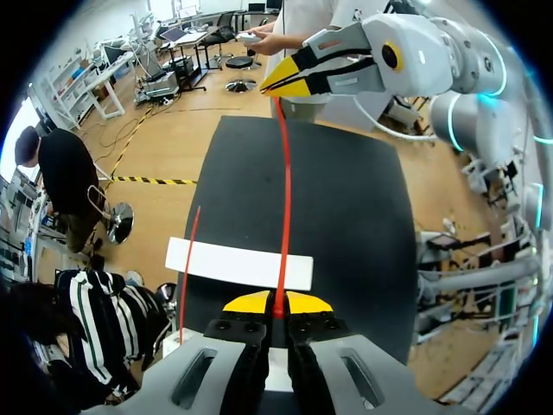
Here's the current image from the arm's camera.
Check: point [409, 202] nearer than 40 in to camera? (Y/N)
Y
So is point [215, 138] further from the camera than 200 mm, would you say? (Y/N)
Y
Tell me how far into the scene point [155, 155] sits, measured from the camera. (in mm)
Approximately 1368 mm
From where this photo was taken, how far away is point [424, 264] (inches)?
Approximately 36.8 in
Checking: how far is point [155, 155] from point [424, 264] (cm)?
Approximately 239.1 cm
